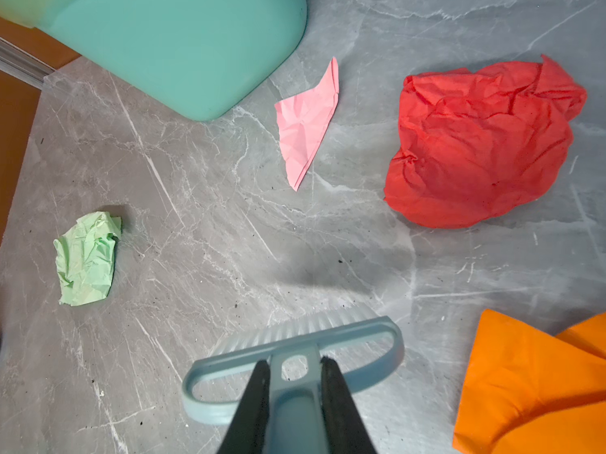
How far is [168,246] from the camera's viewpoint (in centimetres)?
31.0

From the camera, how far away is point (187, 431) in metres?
0.256

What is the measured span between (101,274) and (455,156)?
1.303 ft

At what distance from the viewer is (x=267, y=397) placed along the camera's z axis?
74 mm

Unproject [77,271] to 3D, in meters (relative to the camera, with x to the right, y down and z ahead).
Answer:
(-0.294, 0.053, 0.350)

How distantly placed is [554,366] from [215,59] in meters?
0.312

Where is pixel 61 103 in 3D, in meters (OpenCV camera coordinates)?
(-0.468, -0.225, 0.510)

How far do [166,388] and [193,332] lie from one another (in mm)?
60

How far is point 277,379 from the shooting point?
0.269ft

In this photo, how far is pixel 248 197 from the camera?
273 mm

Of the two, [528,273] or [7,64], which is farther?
[7,64]

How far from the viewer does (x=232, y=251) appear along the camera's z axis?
26.9cm

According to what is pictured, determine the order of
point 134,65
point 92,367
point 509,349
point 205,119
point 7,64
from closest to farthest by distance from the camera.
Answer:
point 509,349 < point 134,65 < point 205,119 < point 92,367 < point 7,64

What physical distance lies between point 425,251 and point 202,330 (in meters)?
0.214

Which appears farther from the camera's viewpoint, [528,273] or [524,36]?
[524,36]

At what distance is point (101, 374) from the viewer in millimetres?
321

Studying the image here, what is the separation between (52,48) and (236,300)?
0.681m

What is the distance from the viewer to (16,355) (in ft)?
1.358

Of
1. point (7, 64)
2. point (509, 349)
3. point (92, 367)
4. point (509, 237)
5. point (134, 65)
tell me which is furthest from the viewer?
point (7, 64)

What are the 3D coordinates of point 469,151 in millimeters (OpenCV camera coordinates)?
(105, -45, 176)

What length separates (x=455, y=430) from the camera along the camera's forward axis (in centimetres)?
16.3

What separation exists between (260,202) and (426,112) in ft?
0.514

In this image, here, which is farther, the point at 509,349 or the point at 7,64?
the point at 7,64
